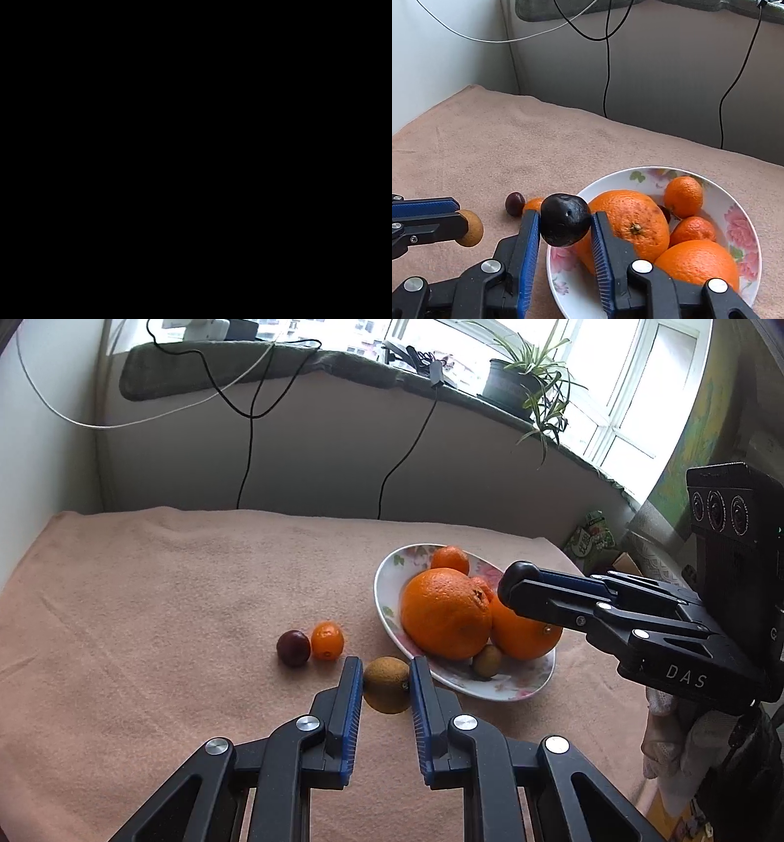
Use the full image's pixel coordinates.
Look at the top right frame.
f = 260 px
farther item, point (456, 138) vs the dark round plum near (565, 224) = point (456, 138)
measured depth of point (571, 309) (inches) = 6
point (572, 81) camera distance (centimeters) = 53
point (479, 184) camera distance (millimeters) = 288
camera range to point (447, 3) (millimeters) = 371
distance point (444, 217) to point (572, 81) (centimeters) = 44
